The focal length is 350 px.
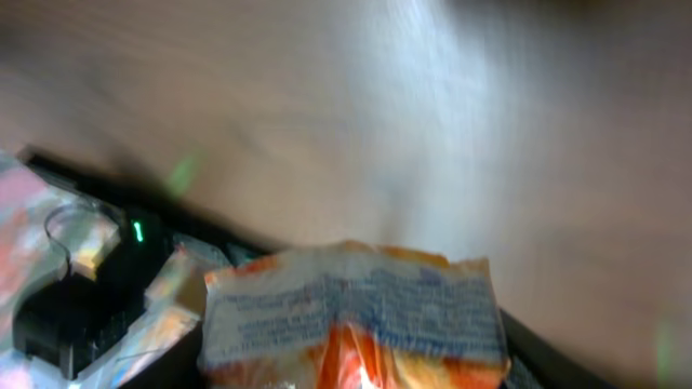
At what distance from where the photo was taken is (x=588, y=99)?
0.12m

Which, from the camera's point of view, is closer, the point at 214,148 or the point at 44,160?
the point at 214,148

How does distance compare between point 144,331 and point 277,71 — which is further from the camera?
point 144,331

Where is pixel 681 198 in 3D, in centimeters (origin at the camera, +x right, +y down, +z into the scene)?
(12.9, 0.2, 13.2)

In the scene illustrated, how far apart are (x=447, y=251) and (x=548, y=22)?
15.7 centimetres

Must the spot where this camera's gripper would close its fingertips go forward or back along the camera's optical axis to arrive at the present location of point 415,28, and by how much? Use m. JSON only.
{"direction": "forward", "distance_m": 0.025}

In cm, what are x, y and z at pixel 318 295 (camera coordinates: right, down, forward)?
(-0.5, 2.2, 7.4)

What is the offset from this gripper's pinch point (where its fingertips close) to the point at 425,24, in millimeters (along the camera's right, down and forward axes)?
(28, -92, 23)

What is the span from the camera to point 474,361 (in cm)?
6.6

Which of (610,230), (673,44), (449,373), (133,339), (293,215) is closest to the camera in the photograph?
(449,373)

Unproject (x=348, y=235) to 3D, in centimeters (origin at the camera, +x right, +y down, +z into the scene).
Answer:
(0.4, 3.2, 27.1)

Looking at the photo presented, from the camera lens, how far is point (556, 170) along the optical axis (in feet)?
0.47

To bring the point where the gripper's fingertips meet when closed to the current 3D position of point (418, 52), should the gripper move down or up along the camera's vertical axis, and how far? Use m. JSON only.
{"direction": "up", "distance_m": 0.086}

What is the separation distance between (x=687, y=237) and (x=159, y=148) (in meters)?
0.33

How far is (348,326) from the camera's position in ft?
0.23

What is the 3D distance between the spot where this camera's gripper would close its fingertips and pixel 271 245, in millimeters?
279

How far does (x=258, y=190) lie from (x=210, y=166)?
0.04 metres

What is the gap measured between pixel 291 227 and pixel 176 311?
0.642 ft

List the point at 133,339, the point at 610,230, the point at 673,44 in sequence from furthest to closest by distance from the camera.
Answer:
the point at 133,339, the point at 610,230, the point at 673,44

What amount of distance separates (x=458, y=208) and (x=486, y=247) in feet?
0.13

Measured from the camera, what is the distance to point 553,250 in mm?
187

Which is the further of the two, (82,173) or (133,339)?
(82,173)

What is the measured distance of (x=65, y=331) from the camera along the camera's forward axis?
0.31 m

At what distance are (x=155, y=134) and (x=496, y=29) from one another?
0.806ft

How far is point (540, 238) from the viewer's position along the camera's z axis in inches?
7.24

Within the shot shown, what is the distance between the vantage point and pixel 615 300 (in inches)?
7.94

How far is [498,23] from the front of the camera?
0.11 metres
